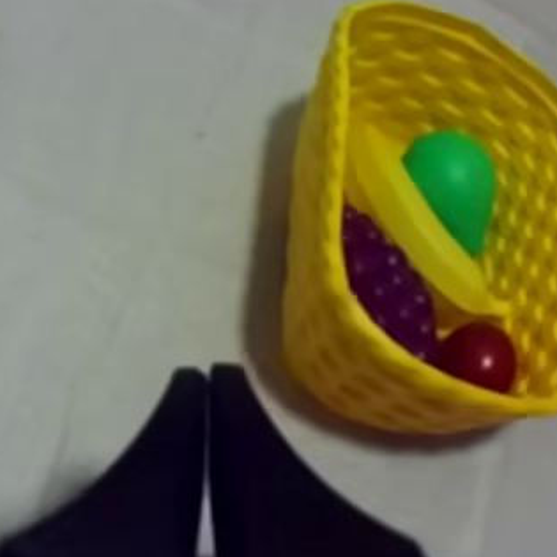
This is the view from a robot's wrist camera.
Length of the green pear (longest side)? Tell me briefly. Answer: Maybe 6.6 centimeters.
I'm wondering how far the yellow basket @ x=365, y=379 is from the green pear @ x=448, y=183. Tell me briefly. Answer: Estimated: 14.3 centimeters.
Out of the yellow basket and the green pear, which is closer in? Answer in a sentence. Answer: The yellow basket is the nearer one.
